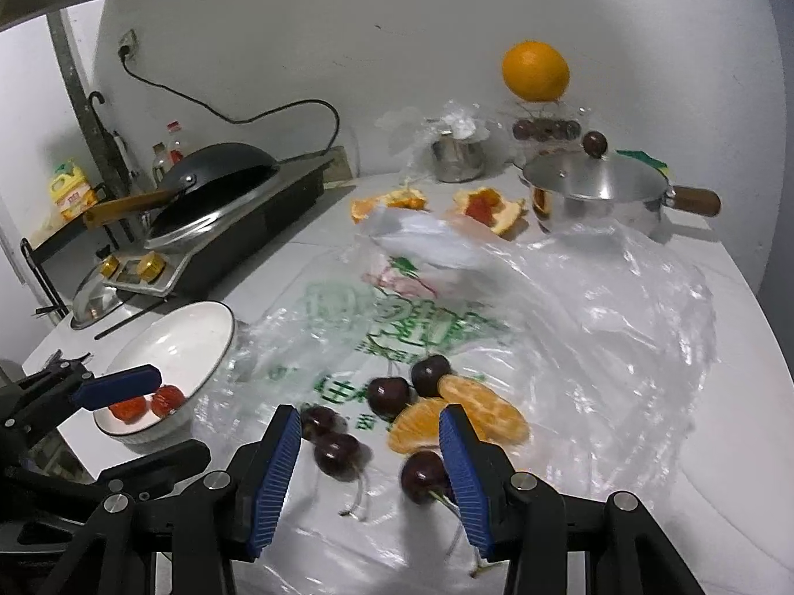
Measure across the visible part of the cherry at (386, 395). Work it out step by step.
True size: about 2.9 cm
Edges: (372, 410), (403, 379)
Size in pixels = sqrt((403 - 372)^2 + (410 - 379)^2) = 44 px
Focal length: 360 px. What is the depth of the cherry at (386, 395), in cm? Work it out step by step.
Depth = focal length * true size / size in pixels = 360 * 2.9 / 44 = 23.7 cm
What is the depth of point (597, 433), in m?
0.158
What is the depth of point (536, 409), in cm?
18.9
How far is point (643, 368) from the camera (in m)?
0.134
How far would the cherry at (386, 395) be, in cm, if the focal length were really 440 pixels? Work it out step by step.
Depth = focal length * true size / size in pixels = 440 * 2.9 / 44 = 29.0 cm
